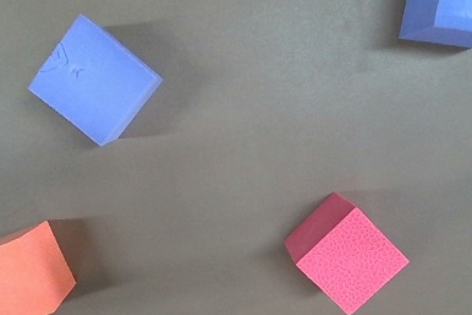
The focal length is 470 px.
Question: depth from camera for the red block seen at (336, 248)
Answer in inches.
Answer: 13.5 in.

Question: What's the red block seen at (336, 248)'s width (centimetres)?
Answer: 8.0 cm.

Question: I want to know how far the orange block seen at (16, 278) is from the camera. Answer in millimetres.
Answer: 342 mm.

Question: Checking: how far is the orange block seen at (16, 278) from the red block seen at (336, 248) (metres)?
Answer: 0.233 m.

